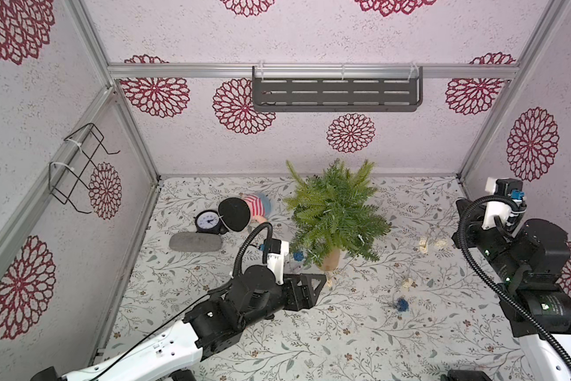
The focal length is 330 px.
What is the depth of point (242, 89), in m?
1.013
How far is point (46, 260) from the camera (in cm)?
74.1
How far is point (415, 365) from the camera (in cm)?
82.1
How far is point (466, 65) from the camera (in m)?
0.953
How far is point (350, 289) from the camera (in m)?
0.951
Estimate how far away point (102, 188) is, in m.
0.959
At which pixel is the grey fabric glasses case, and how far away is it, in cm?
(186, 241), 101.8 cm
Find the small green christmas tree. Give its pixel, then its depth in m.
(334, 214), 0.749 m
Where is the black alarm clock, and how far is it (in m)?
(206, 221), 1.072 m
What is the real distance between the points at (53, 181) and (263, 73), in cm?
59.6
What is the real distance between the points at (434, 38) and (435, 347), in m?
0.830
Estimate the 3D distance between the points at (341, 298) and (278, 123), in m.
0.599
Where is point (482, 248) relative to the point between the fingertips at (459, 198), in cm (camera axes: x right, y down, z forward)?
-0.6, 8.9, -9.3
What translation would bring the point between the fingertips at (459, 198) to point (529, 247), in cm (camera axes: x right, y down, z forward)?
0.6, 7.6, -19.2
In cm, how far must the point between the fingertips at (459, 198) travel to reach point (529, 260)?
21.0
